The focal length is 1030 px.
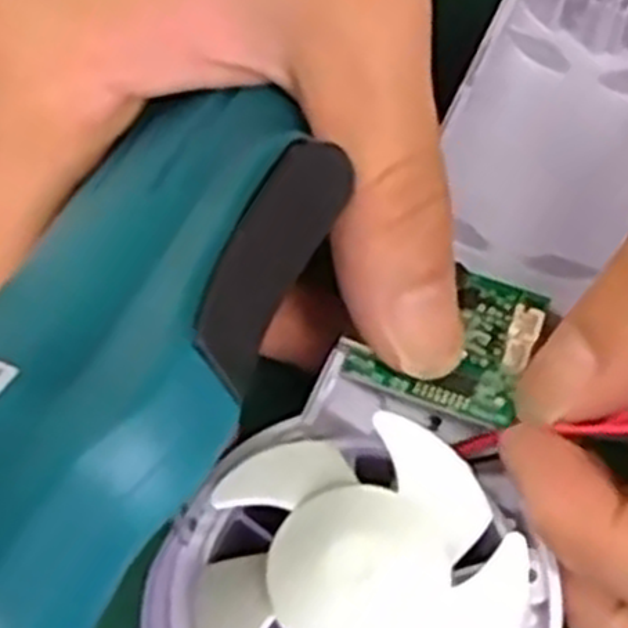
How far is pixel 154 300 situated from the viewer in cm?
13.9

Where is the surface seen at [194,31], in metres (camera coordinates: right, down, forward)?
(-0.018, -0.044, 0.163)

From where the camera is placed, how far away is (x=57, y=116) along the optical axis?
0.16 metres

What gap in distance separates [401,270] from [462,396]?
0.03 m

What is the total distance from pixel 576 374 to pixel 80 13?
9.6cm

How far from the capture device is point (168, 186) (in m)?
0.16

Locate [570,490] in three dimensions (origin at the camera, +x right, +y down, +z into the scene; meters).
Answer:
(0.039, 0.027, 0.154)

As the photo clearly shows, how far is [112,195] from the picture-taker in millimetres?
157

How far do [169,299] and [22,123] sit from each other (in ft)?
0.14

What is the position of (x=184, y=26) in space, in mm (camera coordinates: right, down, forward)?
(-20, -44, 162)

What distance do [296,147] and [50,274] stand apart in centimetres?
4.4

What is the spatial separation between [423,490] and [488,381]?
0.107ft

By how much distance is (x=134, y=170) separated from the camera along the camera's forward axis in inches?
6.31

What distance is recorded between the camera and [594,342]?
0.542 ft

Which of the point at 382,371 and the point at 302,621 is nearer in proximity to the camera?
the point at 302,621

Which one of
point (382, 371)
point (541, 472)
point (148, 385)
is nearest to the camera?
point (148, 385)

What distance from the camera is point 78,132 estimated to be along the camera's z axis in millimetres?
160

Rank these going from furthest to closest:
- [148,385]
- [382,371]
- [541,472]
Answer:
[382,371] → [541,472] → [148,385]

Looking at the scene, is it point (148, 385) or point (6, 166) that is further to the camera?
point (6, 166)

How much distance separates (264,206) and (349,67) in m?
0.03

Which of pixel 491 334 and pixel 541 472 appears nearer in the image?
pixel 541 472

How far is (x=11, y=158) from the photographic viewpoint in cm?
16.0

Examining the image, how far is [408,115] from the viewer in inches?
6.51
